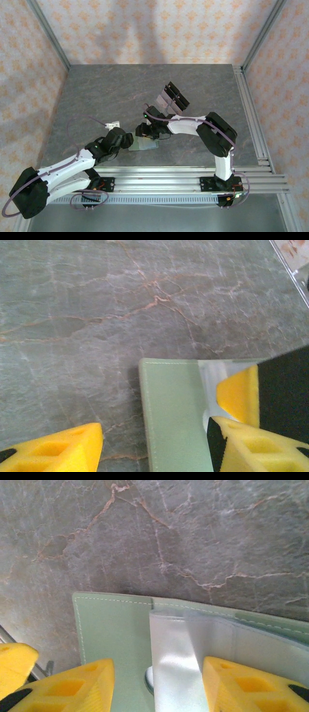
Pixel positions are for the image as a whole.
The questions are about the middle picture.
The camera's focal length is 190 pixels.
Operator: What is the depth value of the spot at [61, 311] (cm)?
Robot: 14.3
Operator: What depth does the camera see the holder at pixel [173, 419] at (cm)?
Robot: 15.2
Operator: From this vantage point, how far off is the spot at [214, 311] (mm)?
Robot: 192
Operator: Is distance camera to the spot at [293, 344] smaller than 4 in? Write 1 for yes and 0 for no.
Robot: 0
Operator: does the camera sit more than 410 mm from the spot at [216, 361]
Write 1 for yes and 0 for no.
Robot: 0
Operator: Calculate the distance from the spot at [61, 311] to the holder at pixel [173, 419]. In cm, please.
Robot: 12.0
